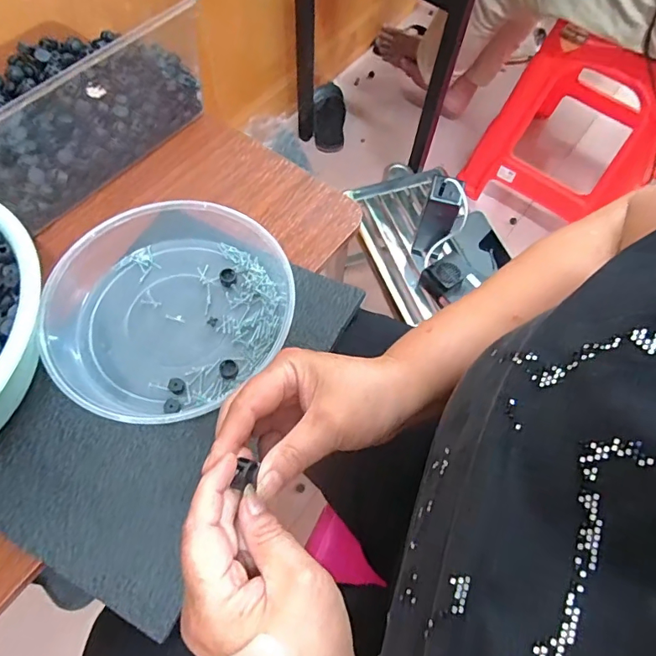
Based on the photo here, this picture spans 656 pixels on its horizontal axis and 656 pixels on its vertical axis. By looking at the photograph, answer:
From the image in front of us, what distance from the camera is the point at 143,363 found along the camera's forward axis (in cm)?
45.5

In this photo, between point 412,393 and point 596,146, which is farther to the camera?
point 596,146

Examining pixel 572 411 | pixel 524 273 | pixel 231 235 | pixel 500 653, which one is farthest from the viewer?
pixel 231 235

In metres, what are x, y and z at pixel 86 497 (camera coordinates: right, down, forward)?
(-0.206, 0.145, 0.407)

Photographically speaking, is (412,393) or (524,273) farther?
(524,273)

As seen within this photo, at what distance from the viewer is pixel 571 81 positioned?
1.470m

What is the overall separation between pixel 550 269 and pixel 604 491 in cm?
20.0

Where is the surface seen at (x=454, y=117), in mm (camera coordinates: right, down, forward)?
(407, -680, 1536)

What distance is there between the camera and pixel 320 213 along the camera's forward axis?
21.91 inches

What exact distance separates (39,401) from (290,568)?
1.088 ft

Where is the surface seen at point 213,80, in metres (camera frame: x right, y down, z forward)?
(-0.295, -0.639, 1.229)

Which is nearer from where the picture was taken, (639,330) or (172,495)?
(639,330)

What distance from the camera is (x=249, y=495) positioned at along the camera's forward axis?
0.262 metres

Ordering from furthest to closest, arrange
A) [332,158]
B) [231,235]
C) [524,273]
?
1. [332,158]
2. [231,235]
3. [524,273]

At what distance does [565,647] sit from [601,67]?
47.39 inches

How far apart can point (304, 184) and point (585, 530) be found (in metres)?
0.482

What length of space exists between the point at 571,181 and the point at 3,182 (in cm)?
161.4

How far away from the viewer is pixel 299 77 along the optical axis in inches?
54.26

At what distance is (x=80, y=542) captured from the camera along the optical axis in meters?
0.389

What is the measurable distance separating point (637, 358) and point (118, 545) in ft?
1.282

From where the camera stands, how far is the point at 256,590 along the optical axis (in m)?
0.229

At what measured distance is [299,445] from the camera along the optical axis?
0.267 metres

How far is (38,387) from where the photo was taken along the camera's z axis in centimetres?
45.1
